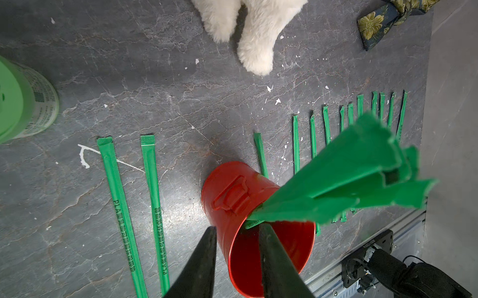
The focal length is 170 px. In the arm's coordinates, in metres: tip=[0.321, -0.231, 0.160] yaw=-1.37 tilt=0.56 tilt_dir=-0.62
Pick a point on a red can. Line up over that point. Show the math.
Red can: at (228, 206)
Where the gripper would land: (194, 172)
Gap right in the picture ≈ 0.015 m
Gap up in the picture ≈ -0.009 m
Picture right, in the arm's axes = (cos(yaw), sin(yaw)) = (cos(-1.37), sin(-1.37)) = (0.199, -0.980)
Picture up, in the arm's axes = (-sin(yaw), cos(yaw)) = (0.980, 0.199)
Move = gap right * picture right + gap up * picture up = 0.015 * (0.199, -0.980) + (-0.009) * (0.980, 0.199) = (-0.006, -0.016) m
New position = tip + move = (0.321, -0.231) + (-0.006, -0.016) = (0.315, -0.247) m
Length of the move = sqrt((-0.006)^2 + (-0.016)^2) = 0.017 m
Lined up to begin with (within 0.02 m)? 0.017 < 0.02, so yes
